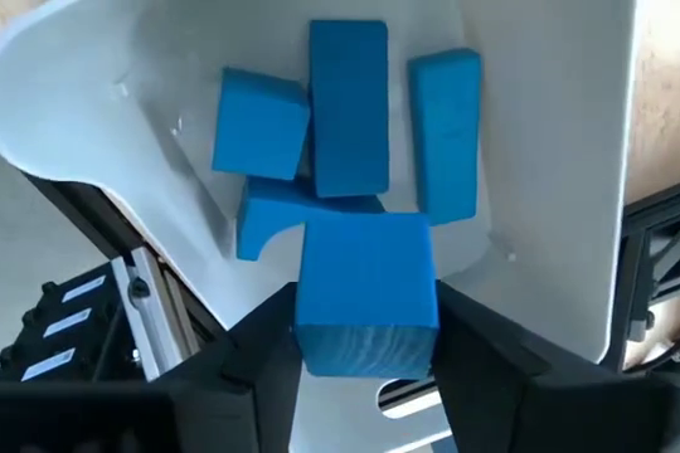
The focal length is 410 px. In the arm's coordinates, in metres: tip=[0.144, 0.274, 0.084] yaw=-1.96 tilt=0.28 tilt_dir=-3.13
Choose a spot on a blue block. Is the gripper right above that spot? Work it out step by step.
Blue block: at (443, 73)
Spot straight below the gripper: (367, 296)
Gap right in the picture ≈ 0.041 m
Gap up in the picture ≈ 0.036 m
Picture right, in the arm's axes = (cos(yaw), sin(yaw)) = (cos(-1.96), sin(-1.96)) = (-0.379, -0.925)
Picture up, in the arm's axes = (-sin(yaw), cos(yaw)) = (0.925, -0.379)
Move = gap right × picture right + gap up × picture up = 0.041 × (-0.379, -0.925) + 0.036 × (0.925, -0.379) = (0.018, -0.052) m
Goal = tip + move = (0.144, 0.274) + (0.018, -0.052) = (0.162, 0.222) m
Distance to move = √(0.018² + (-0.052)²) = 0.055 m
Lined up (within 0.02 m)? 0.055 ≥ 0.02, so no
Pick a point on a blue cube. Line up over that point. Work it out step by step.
Blue cube: at (262, 118)
Spot straight below the gripper: (367, 296)
Gap right in the picture ≈ -0.027 m
Gap up in the picture ≈ 0.028 m
Picture right, in the arm's axes = (cos(yaw), sin(yaw)) = (cos(-1.96), sin(-1.96)) = (-0.379, -0.925)
Picture up, in the arm's axes = (-sin(yaw), cos(yaw)) = (0.925, -0.379)
Move = gap right × picture right + gap up × picture up = -0.027 × (-0.379, -0.925) + 0.028 × (0.925, -0.379) = (0.036, 0.014) m
Goal = tip + move = (0.144, 0.274) + (0.036, 0.014) = (0.180, 0.288) m
Distance to move = √(0.036² + 0.014²) = 0.039 m
Lined up before the move (within 0.02 m)? 0.039 ≥ 0.02, so no
